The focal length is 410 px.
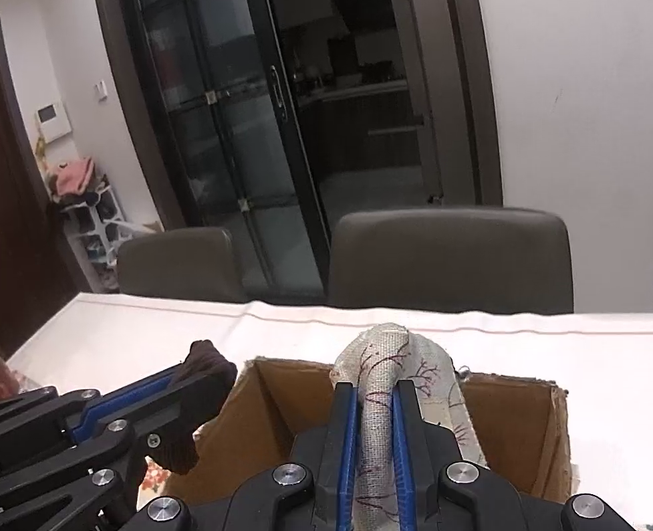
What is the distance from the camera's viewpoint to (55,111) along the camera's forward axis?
181.7cm

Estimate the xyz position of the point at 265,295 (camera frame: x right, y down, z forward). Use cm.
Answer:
(-29.8, 14.3, 199.8)

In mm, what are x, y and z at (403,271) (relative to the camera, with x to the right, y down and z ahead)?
(114, 9, 608)

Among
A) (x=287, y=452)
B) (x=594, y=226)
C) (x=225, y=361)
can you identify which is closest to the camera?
(x=225, y=361)

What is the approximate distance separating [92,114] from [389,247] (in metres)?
1.922

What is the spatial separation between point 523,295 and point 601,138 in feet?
2.620

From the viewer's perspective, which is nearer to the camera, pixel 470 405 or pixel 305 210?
pixel 470 405

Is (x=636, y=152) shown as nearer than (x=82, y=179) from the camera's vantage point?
Yes

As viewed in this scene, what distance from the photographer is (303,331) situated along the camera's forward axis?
0.599 metres

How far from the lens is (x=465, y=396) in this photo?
25.4 cm

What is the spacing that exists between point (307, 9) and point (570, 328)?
355.6 centimetres

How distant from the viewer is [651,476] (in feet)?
0.817

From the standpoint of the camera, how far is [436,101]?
1.348 m

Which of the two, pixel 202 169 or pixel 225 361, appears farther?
pixel 202 169

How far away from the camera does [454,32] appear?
3.599ft

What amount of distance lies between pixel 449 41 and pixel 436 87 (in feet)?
0.621

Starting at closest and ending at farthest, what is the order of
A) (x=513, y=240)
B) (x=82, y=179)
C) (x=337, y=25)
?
(x=513, y=240) → (x=82, y=179) → (x=337, y=25)

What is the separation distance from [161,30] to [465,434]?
6.420ft

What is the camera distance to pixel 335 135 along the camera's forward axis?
11.357 ft

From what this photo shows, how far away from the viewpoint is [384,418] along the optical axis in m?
0.111

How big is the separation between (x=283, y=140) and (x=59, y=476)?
5.073ft

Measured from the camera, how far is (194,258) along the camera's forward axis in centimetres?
77.6

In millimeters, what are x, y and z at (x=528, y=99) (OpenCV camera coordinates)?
(567, -488, 1017)
